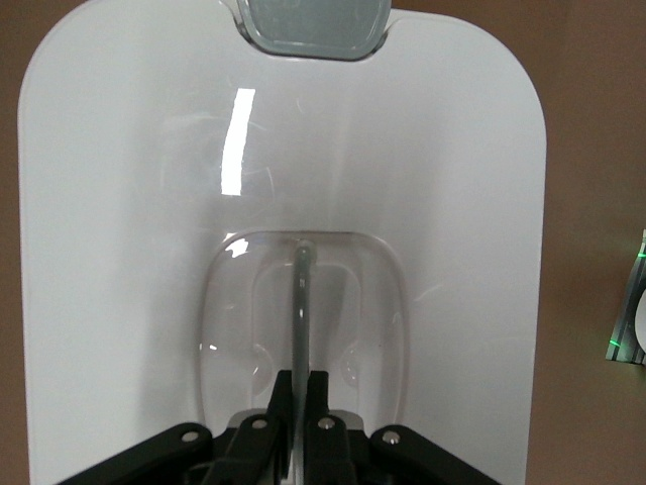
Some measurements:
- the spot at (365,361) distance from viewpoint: 206 mm.
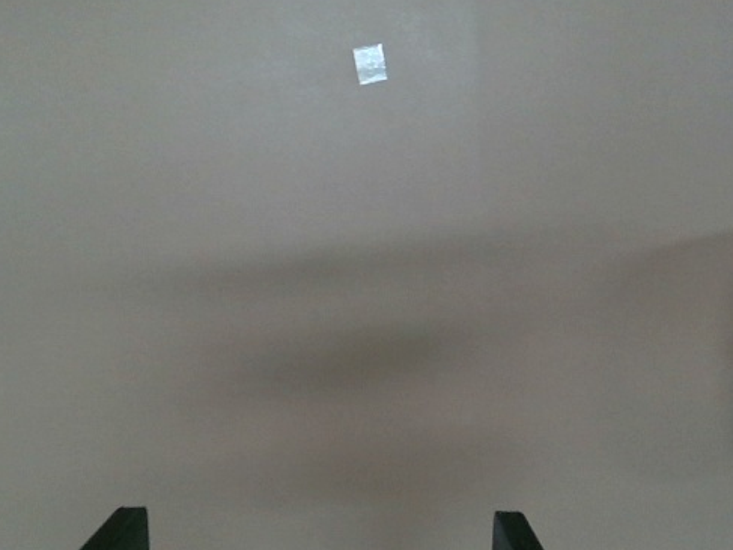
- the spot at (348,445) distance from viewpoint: 590 mm.
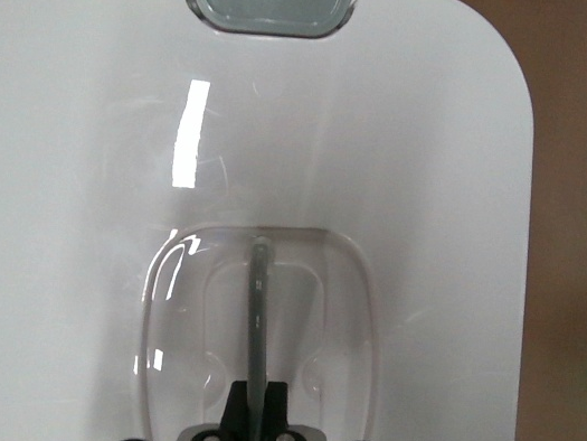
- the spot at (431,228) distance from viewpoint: 202 mm.
